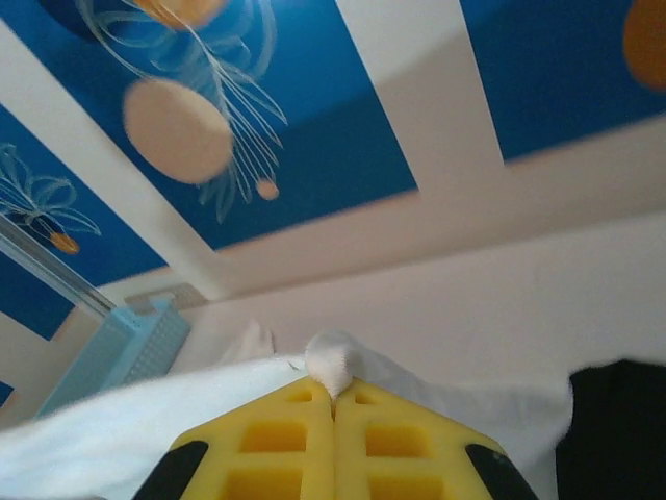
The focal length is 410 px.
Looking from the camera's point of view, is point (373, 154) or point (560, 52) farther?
point (373, 154)

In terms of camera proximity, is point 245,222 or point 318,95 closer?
point 318,95

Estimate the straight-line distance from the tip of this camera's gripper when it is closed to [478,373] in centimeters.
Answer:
47.2

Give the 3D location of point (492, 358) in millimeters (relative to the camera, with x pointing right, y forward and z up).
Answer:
(205, 515, -138)

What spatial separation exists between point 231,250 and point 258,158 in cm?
22.7

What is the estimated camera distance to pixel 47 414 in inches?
30.83

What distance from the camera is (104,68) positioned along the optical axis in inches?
22.07

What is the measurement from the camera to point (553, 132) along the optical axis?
1.716 feet

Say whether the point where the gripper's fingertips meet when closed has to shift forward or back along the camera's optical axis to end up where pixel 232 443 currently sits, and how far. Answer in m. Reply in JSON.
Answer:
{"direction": "back", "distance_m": 0.030}

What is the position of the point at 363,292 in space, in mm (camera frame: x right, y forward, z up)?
(57, 710, -73)

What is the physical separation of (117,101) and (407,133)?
0.423m

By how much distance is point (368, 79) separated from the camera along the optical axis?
514mm

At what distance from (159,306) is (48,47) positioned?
1.657 ft

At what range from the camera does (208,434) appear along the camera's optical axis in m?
0.066

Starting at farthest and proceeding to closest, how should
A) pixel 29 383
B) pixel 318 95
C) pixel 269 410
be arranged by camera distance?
pixel 29 383 → pixel 318 95 → pixel 269 410

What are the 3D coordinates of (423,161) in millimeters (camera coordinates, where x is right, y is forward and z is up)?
(131, 584, 126)

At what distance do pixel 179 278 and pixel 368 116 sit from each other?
0.553 metres

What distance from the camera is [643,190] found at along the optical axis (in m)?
0.556

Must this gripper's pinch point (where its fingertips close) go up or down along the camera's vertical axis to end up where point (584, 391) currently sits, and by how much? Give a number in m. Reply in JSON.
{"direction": "down", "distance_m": 0.106}

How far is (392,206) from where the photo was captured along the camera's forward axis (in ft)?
2.126

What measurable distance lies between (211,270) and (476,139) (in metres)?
0.559

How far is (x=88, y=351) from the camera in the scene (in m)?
0.872

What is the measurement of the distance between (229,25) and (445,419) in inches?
21.30

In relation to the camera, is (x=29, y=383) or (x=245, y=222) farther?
(x=29, y=383)

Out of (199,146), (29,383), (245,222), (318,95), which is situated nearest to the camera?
(318,95)

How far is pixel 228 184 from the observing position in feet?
2.208

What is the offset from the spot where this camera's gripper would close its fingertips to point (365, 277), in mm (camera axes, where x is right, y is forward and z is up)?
(61, 640, -16)
